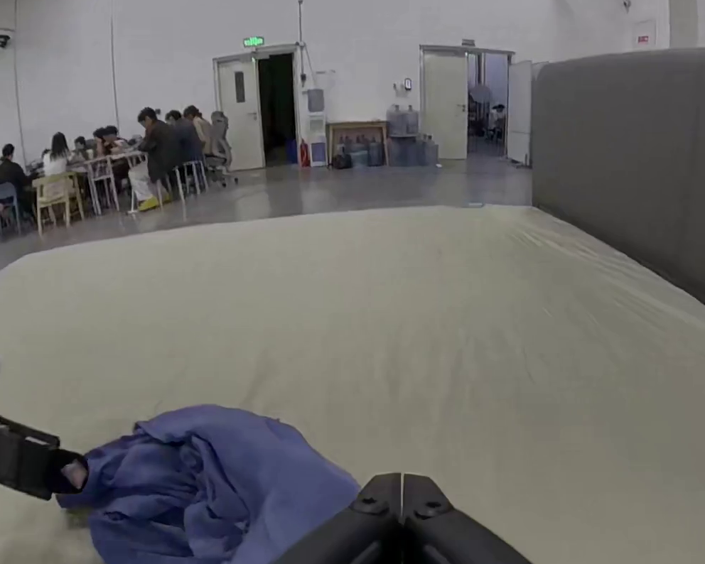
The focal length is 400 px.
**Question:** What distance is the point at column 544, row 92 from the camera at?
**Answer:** 111.9 centimetres

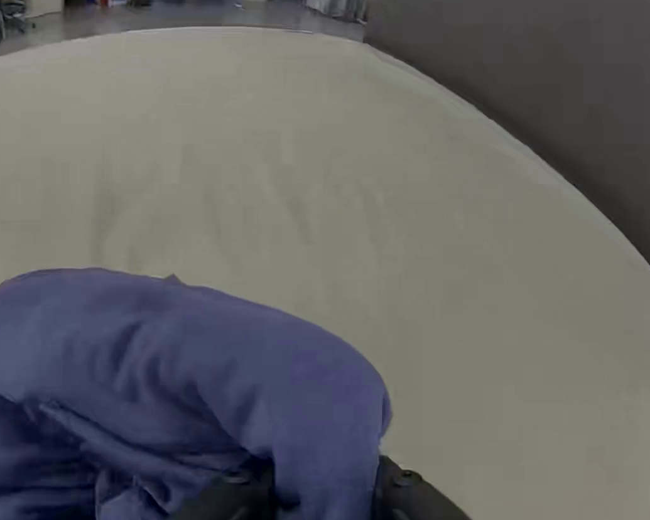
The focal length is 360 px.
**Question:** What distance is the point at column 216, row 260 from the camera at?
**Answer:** 24.2 centimetres

